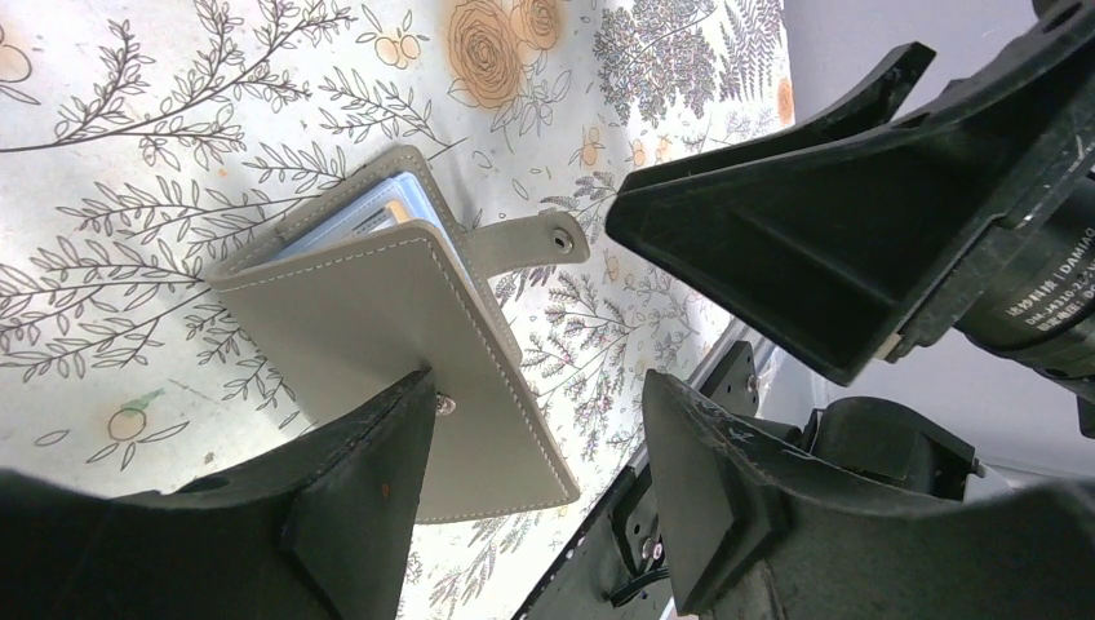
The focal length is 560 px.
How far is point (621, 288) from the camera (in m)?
0.315
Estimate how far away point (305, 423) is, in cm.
18.0
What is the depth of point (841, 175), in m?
0.144
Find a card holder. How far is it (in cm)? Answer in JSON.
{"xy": [363, 310], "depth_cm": 14.2}
